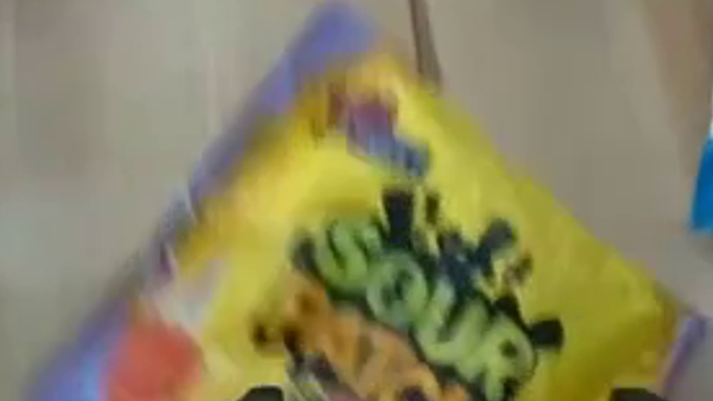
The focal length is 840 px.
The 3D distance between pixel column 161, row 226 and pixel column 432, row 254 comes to 5.8 centimetres.
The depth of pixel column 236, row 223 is 12.7 centimetres.
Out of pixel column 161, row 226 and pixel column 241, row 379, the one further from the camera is pixel column 161, row 226.
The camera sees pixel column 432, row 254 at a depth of 11.5 centimetres.
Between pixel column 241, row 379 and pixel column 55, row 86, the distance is 8.3 centimetres.
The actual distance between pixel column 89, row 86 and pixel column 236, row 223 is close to 6.0 centimetres.
